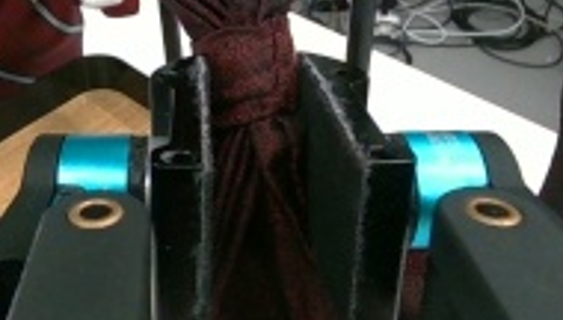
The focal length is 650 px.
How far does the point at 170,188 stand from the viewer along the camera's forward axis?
7.4cm

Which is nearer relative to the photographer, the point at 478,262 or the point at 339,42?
the point at 478,262

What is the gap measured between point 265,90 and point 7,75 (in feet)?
0.77

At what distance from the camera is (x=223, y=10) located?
0.09 meters

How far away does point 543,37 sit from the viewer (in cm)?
154.0

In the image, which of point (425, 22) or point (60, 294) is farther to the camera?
point (425, 22)

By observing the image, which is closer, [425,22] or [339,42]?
[339,42]

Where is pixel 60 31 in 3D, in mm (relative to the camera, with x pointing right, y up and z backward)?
(-105, 61, -291)

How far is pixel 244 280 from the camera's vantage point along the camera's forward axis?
3.65 inches

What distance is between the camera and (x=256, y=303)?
0.09 metres

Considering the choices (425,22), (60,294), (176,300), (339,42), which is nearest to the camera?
(60,294)

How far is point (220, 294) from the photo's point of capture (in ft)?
0.30

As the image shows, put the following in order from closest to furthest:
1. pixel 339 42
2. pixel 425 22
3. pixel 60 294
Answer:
1. pixel 60 294
2. pixel 339 42
3. pixel 425 22

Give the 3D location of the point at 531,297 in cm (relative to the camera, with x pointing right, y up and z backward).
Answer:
(2.1, -1.1, -6.0)

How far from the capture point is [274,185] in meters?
0.10

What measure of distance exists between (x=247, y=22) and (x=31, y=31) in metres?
0.22

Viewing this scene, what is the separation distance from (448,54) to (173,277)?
147.5 centimetres

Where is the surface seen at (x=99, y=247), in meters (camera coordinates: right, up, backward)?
(-0.017, -0.008, -0.060)

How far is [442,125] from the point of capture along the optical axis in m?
0.35

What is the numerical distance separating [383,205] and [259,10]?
33 millimetres

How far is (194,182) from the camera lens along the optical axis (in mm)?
74
